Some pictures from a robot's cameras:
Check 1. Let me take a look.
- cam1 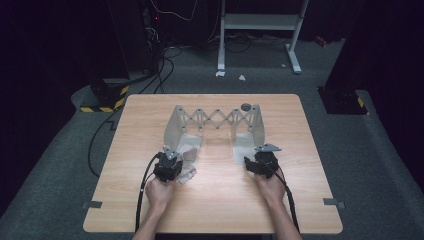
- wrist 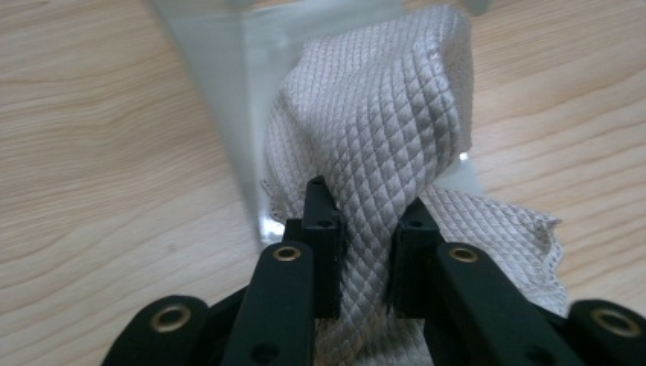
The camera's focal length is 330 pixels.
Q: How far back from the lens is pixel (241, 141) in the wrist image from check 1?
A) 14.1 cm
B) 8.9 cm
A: A)
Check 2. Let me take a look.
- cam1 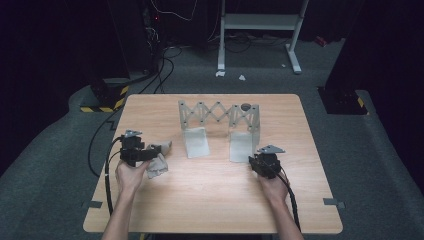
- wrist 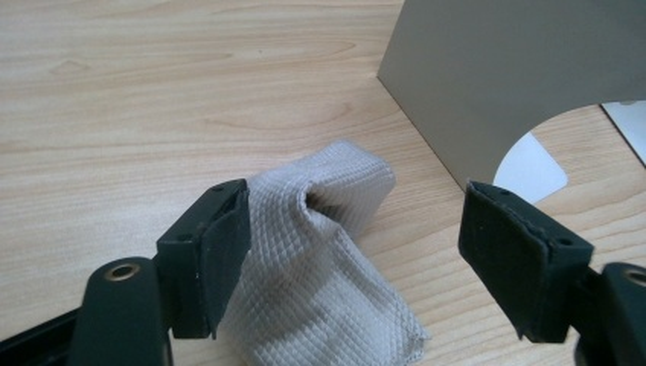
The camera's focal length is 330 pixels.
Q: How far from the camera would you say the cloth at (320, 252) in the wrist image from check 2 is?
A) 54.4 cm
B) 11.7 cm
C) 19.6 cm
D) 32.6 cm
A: B)
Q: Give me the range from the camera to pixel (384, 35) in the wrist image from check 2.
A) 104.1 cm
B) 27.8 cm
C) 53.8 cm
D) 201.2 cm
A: B)
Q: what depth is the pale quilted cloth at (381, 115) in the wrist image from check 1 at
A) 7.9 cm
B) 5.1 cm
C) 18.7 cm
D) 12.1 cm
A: A)
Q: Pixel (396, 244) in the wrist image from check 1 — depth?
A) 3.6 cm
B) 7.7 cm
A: B)
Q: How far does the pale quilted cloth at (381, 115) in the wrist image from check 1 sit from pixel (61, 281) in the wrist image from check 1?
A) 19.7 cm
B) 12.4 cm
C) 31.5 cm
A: B)
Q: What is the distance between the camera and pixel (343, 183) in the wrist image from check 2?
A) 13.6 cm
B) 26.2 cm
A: A)
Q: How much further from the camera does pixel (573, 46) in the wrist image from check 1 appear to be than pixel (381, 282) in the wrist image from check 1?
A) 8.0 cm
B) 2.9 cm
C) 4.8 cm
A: A)
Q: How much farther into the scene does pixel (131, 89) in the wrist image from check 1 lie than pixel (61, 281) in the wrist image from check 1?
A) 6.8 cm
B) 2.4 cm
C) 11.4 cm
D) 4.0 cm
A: D)
